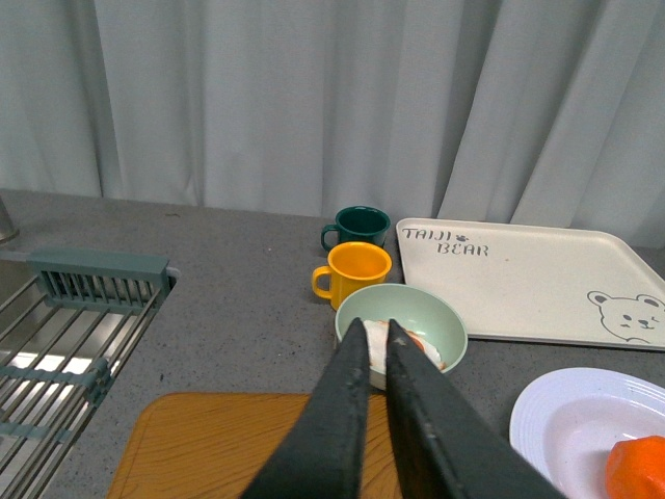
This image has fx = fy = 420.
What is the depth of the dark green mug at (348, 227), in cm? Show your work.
Real size: about 9.4 cm
Edge pixels: (322, 230), (389, 224)
Apparent size = sqrt((389 - 322)^2 + (230 - 224)^2) = 67 px
Depth = focal length * real size / apparent size = 420 * 9.4 / 67 = 58.9 cm
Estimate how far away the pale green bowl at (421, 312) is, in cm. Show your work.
Real size: about 13.3 cm
Edge pixels: (341, 305), (467, 340)
Apparent size = sqrt((467 - 341)^2 + (340 - 305)^2) = 131 px
Depth = focal length * real size / apparent size = 420 * 13.3 / 131 = 42.6 cm
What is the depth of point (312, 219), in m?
0.717
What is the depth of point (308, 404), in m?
0.071
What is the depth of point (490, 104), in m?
0.580
